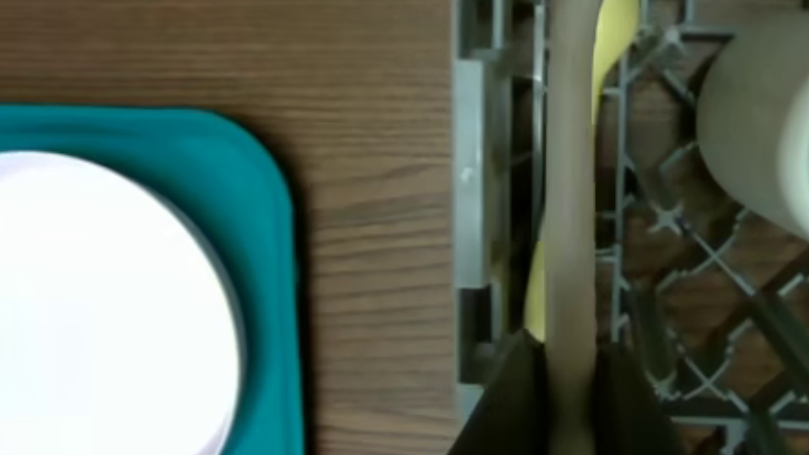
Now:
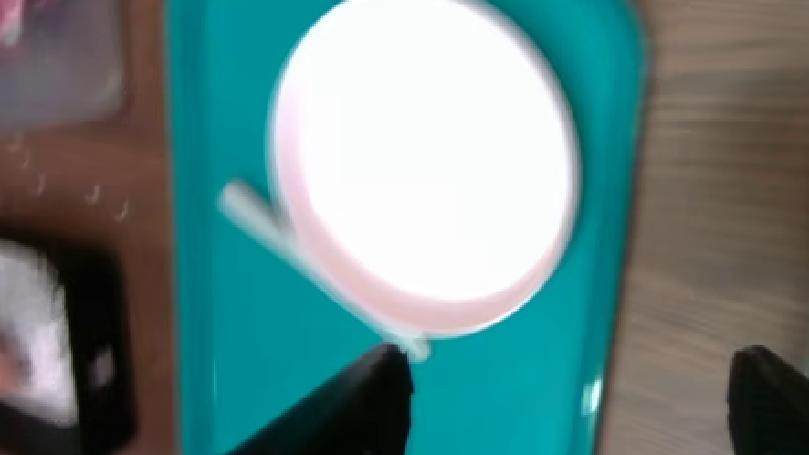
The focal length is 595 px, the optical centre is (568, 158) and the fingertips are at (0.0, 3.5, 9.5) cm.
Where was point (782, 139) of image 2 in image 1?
[439, 259]
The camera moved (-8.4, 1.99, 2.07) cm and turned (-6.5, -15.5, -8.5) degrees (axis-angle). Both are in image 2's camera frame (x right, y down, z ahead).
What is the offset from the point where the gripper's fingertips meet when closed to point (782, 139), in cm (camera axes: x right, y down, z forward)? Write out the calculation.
Same point in image 1: (439, 259)
Lens distortion: small
Corrected for the turn = (439, 259) rotated by (6.5, 15.5, 8.5) degrees = (594, 181)
Parallax in x = 594 - 782 = -188 px
Pixels from centre = 594 - 568 = 26 px
Depth = (focal length × move right - pixels from centre × move ahead) / parallax = (595 × (-8.4) - 26 × 2.07) / (-188) = (-4998 - 53.82) / (-188) = -5051.82 / (-188) = 26.9 cm
Right of the camera = (x - centre x) × depth / focal length = (782 - 568) × 26.9 / 595 = 9.7 cm
Down from the camera = (y - centre y) × depth / focal length = (139 - 158) × 26.9 / 595 = -0.9 cm
Offset = (right, down, depth) - fingertips = (9.7, -0.9, 26.9) - (0.0, 3.5, 9.5) = (9.7, -4.4, 17.4) cm
Between the fingers? no
